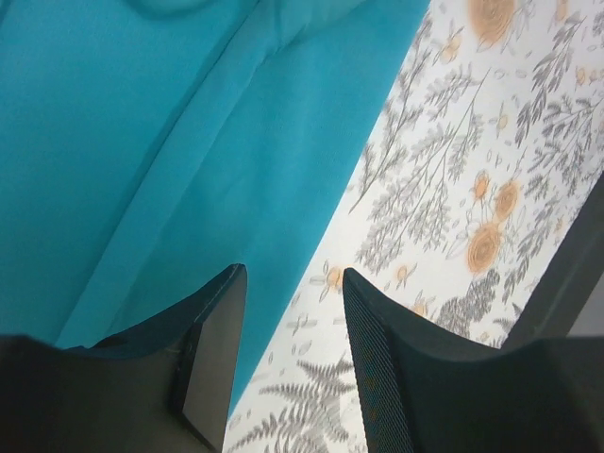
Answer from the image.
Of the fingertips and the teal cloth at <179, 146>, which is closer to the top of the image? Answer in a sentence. The teal cloth at <179, 146> is nearer the top of the image than the fingertips.
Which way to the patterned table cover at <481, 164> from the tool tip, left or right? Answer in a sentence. Relative to the end effector, the patterned table cover at <481, 164> falls on the right.
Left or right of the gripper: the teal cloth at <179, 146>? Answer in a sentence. Relative to my fingers, the teal cloth at <179, 146> is on my left.
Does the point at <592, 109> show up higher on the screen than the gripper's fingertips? Yes.
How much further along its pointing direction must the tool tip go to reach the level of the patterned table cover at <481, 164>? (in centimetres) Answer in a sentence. Projected onto the approach axis, the distance from the fingertips to the patterned table cover at <481, 164> comes to 12.5cm.
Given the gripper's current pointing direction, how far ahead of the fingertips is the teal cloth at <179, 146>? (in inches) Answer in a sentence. The teal cloth at <179, 146> lies ahead of the gripper tips, along the gripper axis, by 1.8in.
